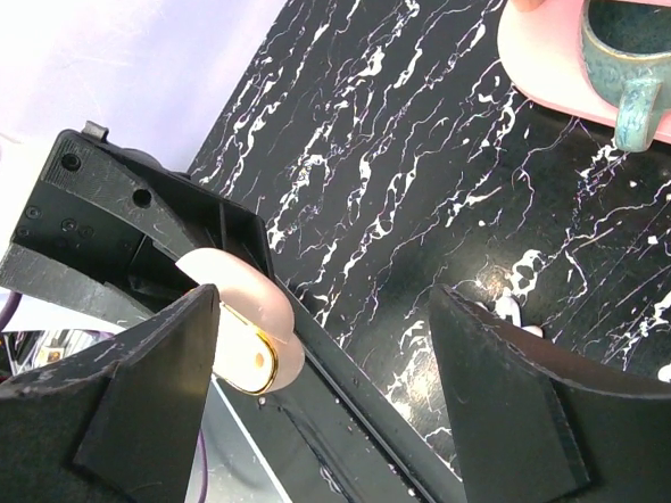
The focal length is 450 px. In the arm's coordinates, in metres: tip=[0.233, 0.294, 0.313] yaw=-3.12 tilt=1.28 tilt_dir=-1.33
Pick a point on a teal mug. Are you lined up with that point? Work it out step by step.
Teal mug: pixel (634, 42)
Where the gripper would land if lowered vertically: (538, 350)
Offset right in the image ~ 0.117 m
Offset up in the image ~ 0.210 m
Image right, in the arm's axes = (cos(yaw), sin(yaw)) = (cos(-3.12), sin(-3.12)) = (-1.000, -0.022)
Image up, in the arm's axes = (-sin(yaw), cos(yaw)) = (0.022, -1.000)
Move = offset right * image right + offset up * image up = 0.117 * (-1.000, -0.022) + 0.210 * (0.022, -1.000) = (-0.112, -0.213) m
Goal = tip + move = (0.233, 0.294) + (-0.112, -0.213) = (0.121, 0.081) m
Distance to move = sqrt((-0.112)**2 + (-0.213)**2) = 0.241 m
Lined up (within 0.02 m)? 0.241 >= 0.02, so no
